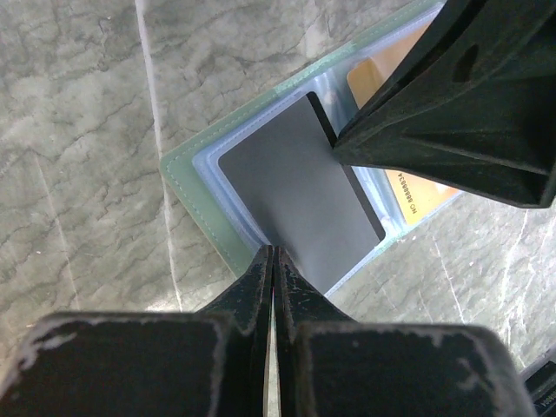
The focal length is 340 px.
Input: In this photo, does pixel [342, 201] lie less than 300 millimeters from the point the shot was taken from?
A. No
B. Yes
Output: B. Yes
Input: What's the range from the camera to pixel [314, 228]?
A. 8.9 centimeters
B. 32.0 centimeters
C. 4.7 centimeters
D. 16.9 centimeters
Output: D. 16.9 centimeters
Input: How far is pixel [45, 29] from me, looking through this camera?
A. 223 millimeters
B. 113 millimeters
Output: B. 113 millimeters
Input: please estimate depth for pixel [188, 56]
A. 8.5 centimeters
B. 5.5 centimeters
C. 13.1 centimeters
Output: C. 13.1 centimeters
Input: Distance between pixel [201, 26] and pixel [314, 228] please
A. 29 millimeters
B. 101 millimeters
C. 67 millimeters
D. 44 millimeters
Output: B. 101 millimeters
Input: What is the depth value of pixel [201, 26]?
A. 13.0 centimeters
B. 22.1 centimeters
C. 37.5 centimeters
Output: A. 13.0 centimeters
